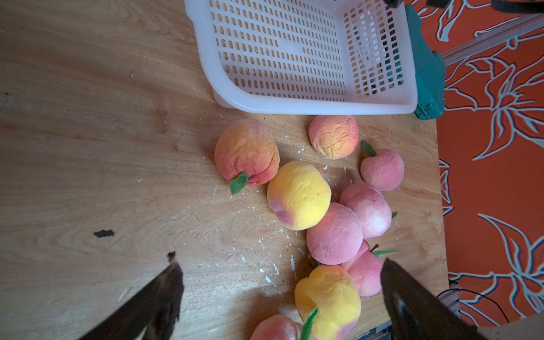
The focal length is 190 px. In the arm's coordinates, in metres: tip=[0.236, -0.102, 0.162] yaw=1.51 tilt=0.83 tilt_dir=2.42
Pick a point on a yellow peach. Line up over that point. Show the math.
Yellow peach: at (299, 190)
Spot straight below the gripper: (203, 230)
Offset right in the picture ~ 0.085 m
Offset up in the picture ~ 0.041 m
Picture right, in the arm's axes = (cos(yaw), sin(yaw)) = (cos(1.51), sin(1.51)) = (0.061, 0.998)
Picture up, in the arm's axes = (-sin(yaw), cos(yaw)) = (-0.998, 0.061)
Move = offset right * picture right + offset up * picture up = 0.085 * (0.061, 0.998) + 0.041 * (-0.998, 0.061) = (-0.036, 0.087) m
Target = tip + move = (0.236, -0.102) + (-0.036, 0.087) = (0.200, -0.015) m
Length of the move = sqrt((-0.036)**2 + 0.087**2) = 0.094 m
Lined up already (within 0.02 m)? 0.094 >= 0.02, so no
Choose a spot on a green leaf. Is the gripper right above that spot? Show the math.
Green leaf: at (238, 182)
Spot straight below the gripper: (203, 230)
Offset right in the picture ~ 0.025 m
Offset up in the picture ~ 0.050 m
Picture right, in the arm's axes = (cos(yaw), sin(yaw)) = (cos(1.51), sin(1.51)) = (0.061, 0.998)
Picture up, in the arm's axes = (-sin(yaw), cos(yaw)) = (-0.998, 0.061)
Move = offset right * picture right + offset up * picture up = 0.025 * (0.061, 0.998) + 0.050 * (-0.998, 0.061) = (-0.048, 0.028) m
Target = tip + move = (0.236, -0.102) + (-0.048, 0.028) = (0.188, -0.074) m
Length of the move = sqrt((-0.048)**2 + 0.028**2) = 0.056 m
Lined up (within 0.02 m)? 0.056 >= 0.02, so no
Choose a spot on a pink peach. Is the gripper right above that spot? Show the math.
Pink peach: at (335, 237)
Spot straight below the gripper: (203, 230)
Offset right in the picture ~ 0.142 m
Offset up in the picture ~ -0.013 m
Picture right, in the arm's axes = (cos(yaw), sin(yaw)) = (cos(1.51), sin(1.51)) = (0.061, 0.998)
Picture up, in the arm's axes = (-sin(yaw), cos(yaw)) = (-0.998, 0.061)
Move = offset right * picture right + offset up * picture up = 0.142 * (0.061, 0.998) + (-0.013) * (-0.998, 0.061) = (0.022, 0.141) m
Target = tip + move = (0.236, -0.102) + (0.022, 0.141) = (0.258, 0.039) m
Length of the move = sqrt(0.022**2 + 0.141**2) = 0.143 m
Lined up (within 0.02 m)? 0.143 >= 0.02, so no
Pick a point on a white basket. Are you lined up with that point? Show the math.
White basket: at (293, 57)
Spot straight below the gripper: (203, 230)
Offset right in the picture ~ 0.125 m
Offset up in the picture ~ 0.244 m
Picture right, in the arm's axes = (cos(yaw), sin(yaw)) = (cos(1.51), sin(1.51)) = (0.061, 0.998)
Picture up, in the arm's axes = (-sin(yaw), cos(yaw)) = (-0.998, 0.061)
Move = offset right * picture right + offset up * picture up = 0.125 * (0.061, 0.998) + 0.244 * (-0.998, 0.061) = (-0.236, 0.140) m
Target = tip + move = (0.236, -0.102) + (-0.236, 0.140) = (0.000, 0.038) m
Length of the move = sqrt((-0.236)**2 + 0.140**2) = 0.274 m
Lined up (within 0.02 m)? 0.274 >= 0.02, so no
